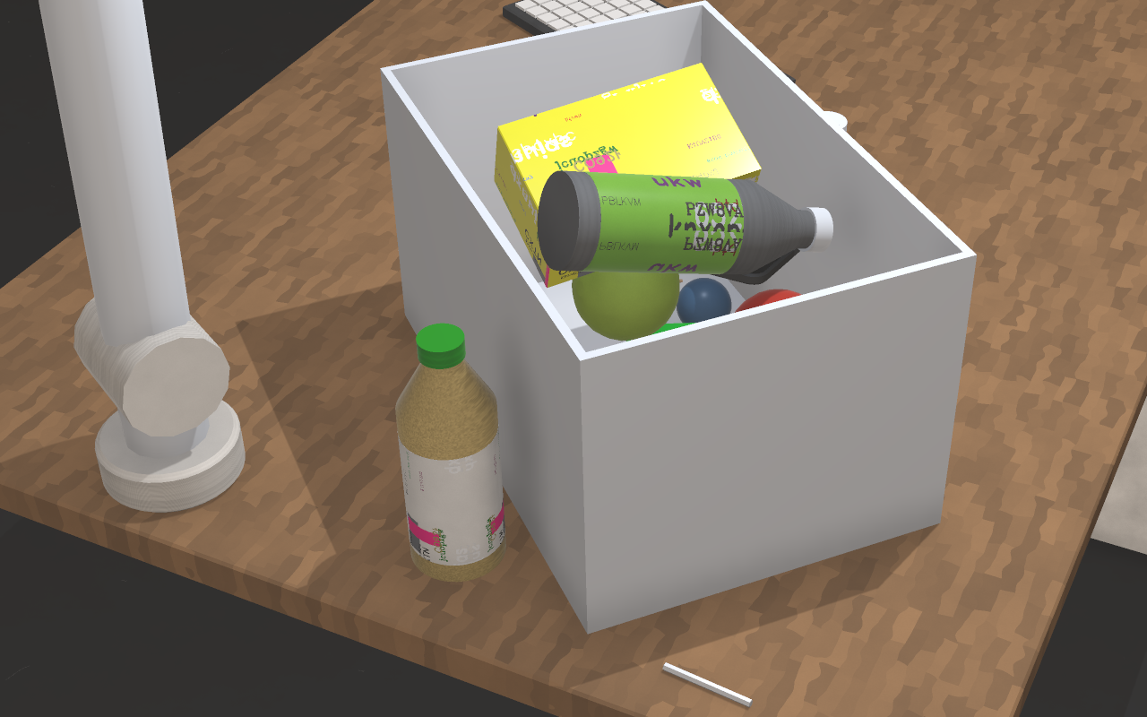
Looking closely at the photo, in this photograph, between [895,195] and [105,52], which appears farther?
[895,195]

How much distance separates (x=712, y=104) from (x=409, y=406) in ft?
1.006

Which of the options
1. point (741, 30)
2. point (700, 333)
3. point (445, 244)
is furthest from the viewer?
point (741, 30)

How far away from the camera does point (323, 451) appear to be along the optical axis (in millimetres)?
1288

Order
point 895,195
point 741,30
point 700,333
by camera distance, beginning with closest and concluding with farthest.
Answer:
1. point 700,333
2. point 895,195
3. point 741,30

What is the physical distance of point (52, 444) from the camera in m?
1.301

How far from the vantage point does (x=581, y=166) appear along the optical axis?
119.1 cm

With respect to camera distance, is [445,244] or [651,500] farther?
[445,244]

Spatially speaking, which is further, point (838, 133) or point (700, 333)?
point (838, 133)

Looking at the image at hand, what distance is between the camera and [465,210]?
1159 mm

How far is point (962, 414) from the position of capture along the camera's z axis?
130.3cm

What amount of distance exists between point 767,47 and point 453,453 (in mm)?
795

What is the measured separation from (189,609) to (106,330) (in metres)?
1.312

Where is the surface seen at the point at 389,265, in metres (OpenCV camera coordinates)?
(-0.153, -0.077, 1.475)

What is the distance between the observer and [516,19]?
180.8cm

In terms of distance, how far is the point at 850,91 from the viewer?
66.49 inches

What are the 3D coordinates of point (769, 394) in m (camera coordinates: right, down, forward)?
(0.119, 0.022, 1.078)

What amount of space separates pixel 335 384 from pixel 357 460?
93mm

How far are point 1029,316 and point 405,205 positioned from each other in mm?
495

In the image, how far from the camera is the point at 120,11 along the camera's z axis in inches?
41.02

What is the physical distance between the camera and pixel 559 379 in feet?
3.451

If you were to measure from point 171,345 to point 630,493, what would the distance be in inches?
12.74

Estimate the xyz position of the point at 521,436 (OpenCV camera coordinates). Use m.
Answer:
(-0.034, 0.052, 1.170)
